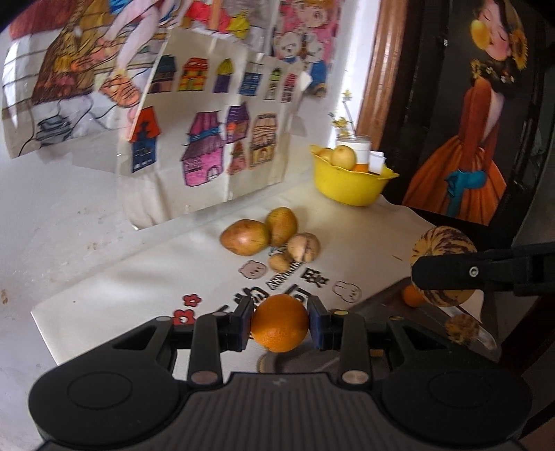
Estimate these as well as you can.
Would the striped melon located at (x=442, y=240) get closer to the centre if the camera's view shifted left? no
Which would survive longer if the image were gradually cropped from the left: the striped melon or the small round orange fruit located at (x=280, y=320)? the striped melon
